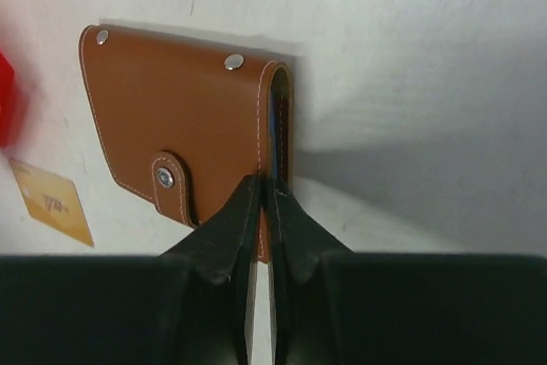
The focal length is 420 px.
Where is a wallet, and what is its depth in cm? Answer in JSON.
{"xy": [193, 115], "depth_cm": 15.5}
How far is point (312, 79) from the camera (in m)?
0.14
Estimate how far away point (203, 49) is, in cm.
15.0
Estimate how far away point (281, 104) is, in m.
0.14
